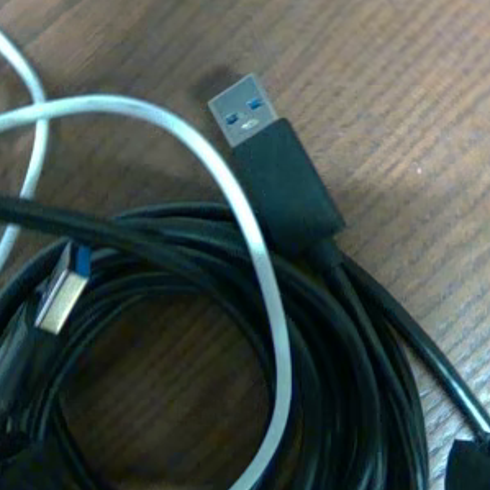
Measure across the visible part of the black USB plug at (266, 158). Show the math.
Real size ≈ 4.0 cm
Edge pixels: (228, 88), (314, 246)
Apparent size = sqrt((314 - 228)^2 + (246 - 88)^2) = 180 px
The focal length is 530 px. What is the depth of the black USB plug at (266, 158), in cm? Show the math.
Distance from the camera = focal length * real size / apparent size = 530 * 4.0 / 180 = 11.8 cm
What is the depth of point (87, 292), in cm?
12.4
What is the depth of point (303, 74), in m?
0.134
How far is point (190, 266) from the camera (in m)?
0.107
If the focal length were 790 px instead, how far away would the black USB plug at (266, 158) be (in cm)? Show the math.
Distance from the camera = focal length * real size / apparent size = 790 * 4.0 / 180 = 17.6 cm
